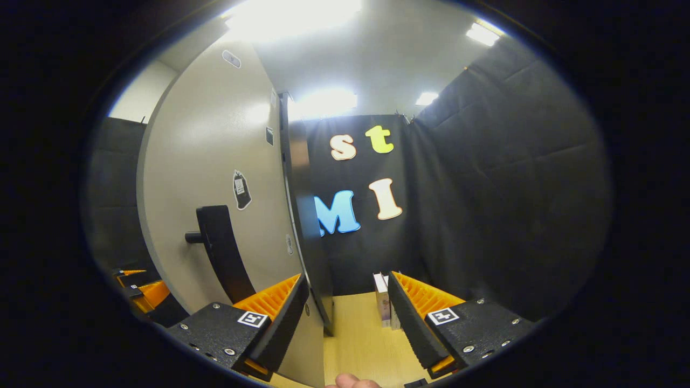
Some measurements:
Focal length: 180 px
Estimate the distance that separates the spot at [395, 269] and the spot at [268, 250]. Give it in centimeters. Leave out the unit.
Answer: 89.4
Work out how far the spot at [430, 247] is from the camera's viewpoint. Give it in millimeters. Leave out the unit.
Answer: 890
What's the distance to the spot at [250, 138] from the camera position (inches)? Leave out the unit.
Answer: 8.7
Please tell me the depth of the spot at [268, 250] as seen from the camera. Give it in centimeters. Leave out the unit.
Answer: 23.2
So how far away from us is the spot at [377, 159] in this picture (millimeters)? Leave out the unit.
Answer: 1176
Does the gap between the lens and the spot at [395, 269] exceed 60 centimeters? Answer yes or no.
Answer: Yes
